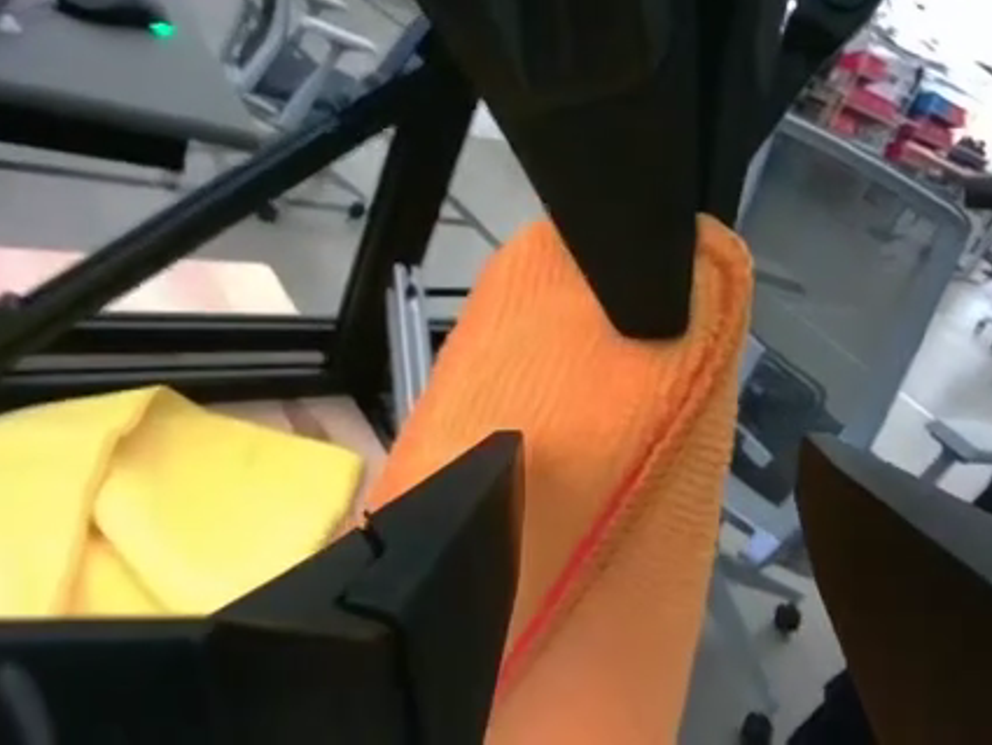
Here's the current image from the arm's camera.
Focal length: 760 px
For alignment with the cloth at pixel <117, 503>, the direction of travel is left.
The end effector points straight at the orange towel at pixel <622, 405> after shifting 0.6cm left and 0.6cm up.
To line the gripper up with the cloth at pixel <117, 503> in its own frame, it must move 14.7cm down.
